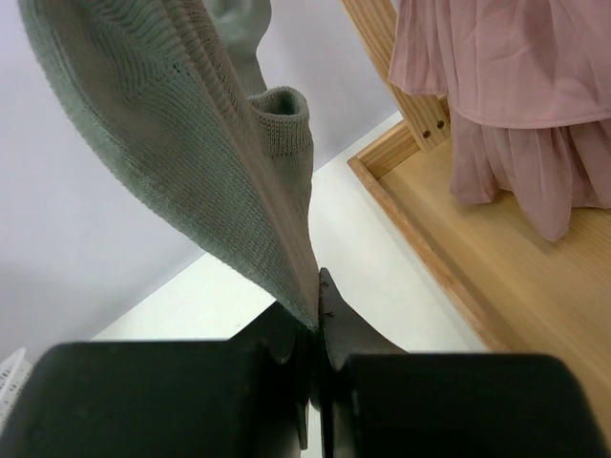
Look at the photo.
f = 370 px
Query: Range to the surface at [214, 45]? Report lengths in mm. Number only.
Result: 86
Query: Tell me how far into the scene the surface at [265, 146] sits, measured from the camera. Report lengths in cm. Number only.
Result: 11.3
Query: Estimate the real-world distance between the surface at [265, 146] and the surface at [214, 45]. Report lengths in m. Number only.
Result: 0.033
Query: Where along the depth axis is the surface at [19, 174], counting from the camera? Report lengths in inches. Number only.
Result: 24.3
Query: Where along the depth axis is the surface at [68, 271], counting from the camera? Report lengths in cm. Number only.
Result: 73.6
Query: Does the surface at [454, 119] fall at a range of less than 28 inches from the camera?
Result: yes
